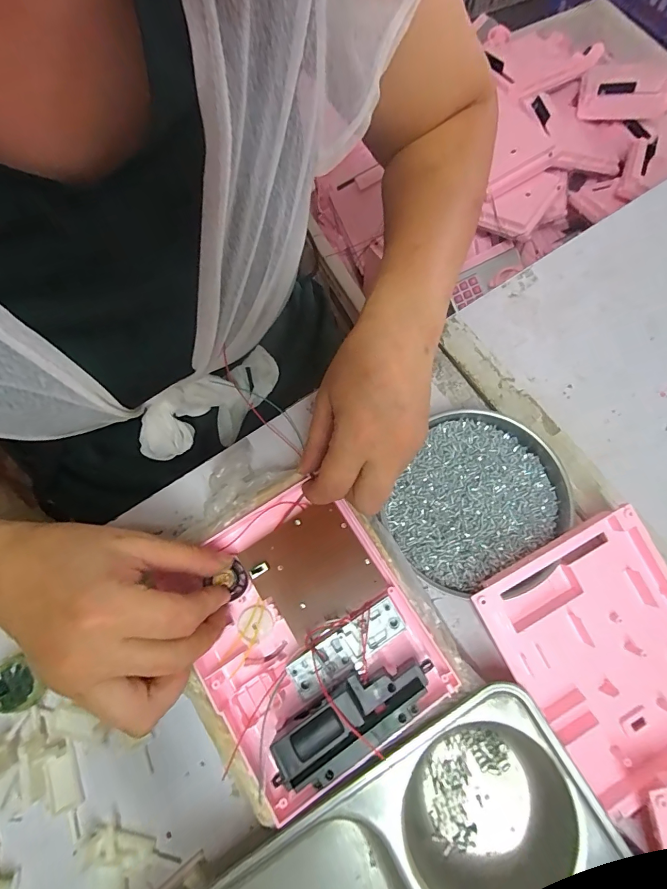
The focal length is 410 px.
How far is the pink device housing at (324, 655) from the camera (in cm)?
25.6
